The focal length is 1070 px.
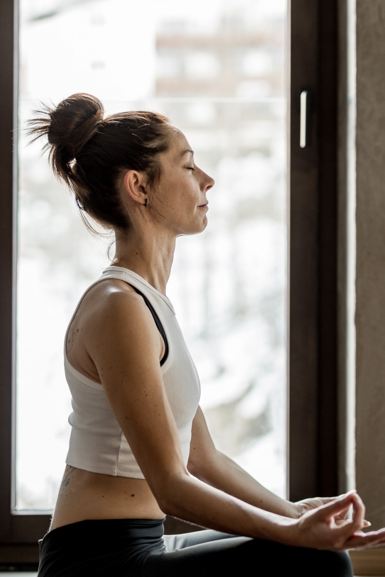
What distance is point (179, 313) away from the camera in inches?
112

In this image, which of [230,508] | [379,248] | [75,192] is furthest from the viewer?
[379,248]

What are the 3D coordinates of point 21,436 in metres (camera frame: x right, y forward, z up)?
(-0.45, 2.88, -0.39)

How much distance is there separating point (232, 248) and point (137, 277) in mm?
968

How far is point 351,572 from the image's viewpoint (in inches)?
69.2

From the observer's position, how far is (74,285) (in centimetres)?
289

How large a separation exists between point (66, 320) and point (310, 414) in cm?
70

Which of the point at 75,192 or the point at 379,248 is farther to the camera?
the point at 379,248

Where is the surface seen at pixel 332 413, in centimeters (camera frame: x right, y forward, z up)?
(37, 284, -33)

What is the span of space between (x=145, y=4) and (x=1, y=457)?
1260 mm

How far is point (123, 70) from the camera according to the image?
283cm

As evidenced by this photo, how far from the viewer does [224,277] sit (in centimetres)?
286

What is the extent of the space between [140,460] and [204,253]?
1170mm

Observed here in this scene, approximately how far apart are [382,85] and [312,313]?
63cm

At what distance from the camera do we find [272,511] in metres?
2.06

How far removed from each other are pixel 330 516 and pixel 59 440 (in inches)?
53.7

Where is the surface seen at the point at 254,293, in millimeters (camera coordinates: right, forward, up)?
(166, 2858, -12)

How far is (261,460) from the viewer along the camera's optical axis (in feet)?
9.41

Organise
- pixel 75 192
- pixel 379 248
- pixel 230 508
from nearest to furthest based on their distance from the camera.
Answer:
pixel 230 508 → pixel 75 192 → pixel 379 248

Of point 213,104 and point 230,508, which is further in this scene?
point 213,104

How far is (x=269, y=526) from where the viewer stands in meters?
1.67

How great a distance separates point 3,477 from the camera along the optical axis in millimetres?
2851
